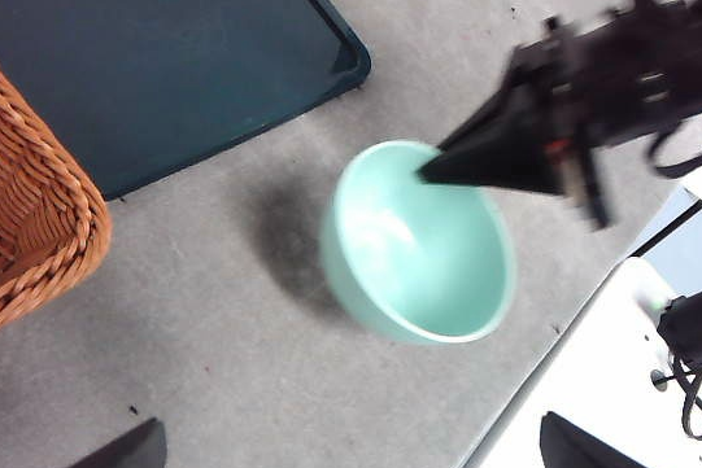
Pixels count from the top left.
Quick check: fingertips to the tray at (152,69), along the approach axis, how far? 301 millimeters more.
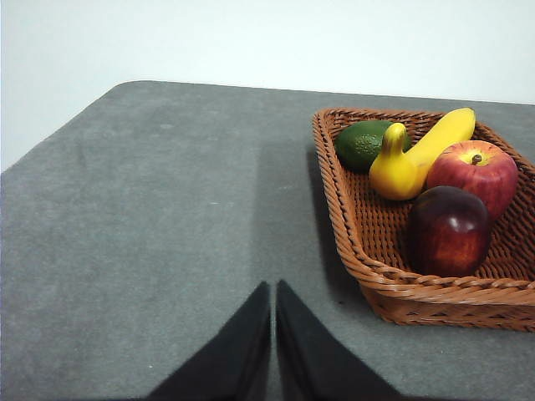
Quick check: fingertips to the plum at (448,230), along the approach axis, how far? 127 millimeters more.
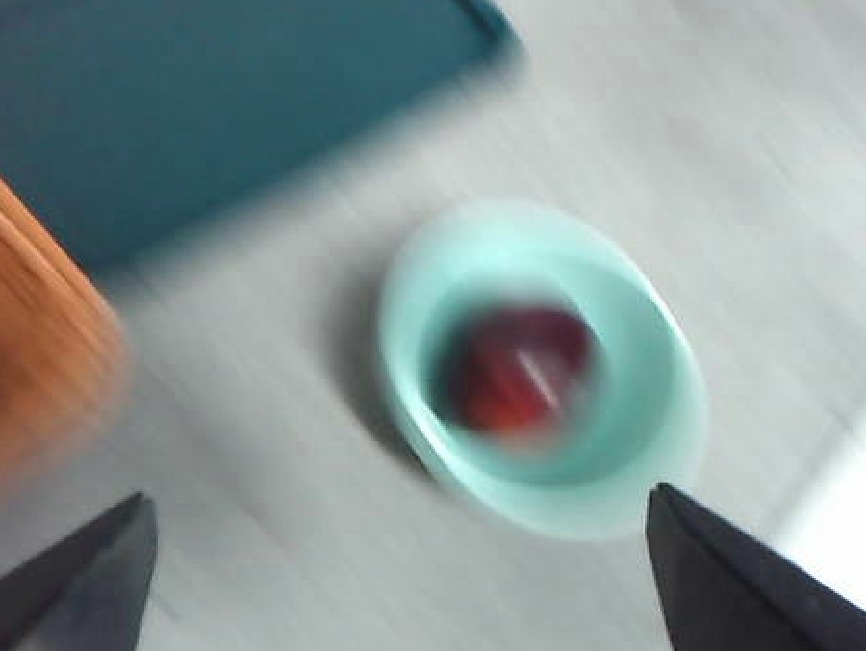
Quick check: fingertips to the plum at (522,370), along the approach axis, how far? 185 millimeters more.
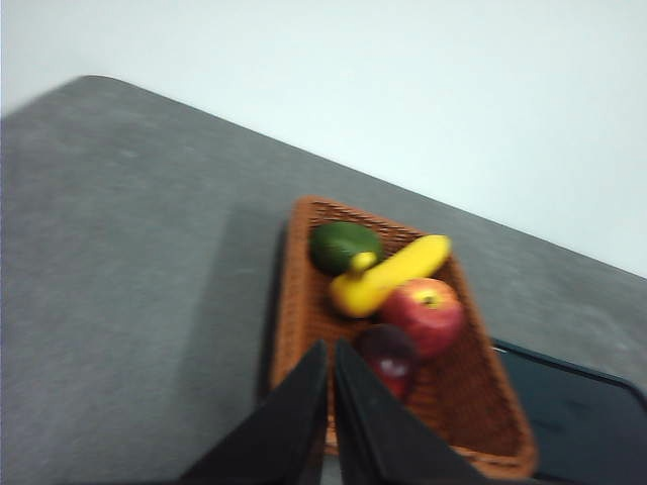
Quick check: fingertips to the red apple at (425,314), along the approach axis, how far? 235 millimeters more.
